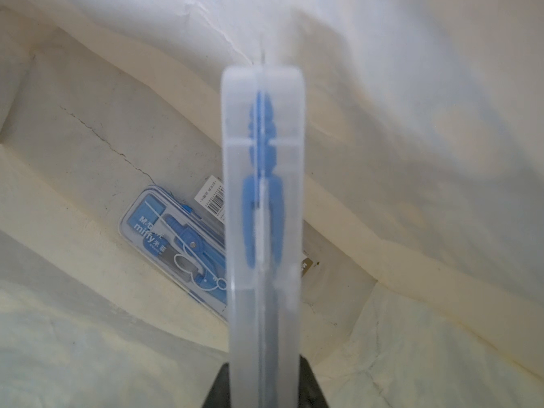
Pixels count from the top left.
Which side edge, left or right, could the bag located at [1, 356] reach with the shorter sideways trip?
left
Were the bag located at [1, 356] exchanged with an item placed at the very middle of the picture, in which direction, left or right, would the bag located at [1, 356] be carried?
right
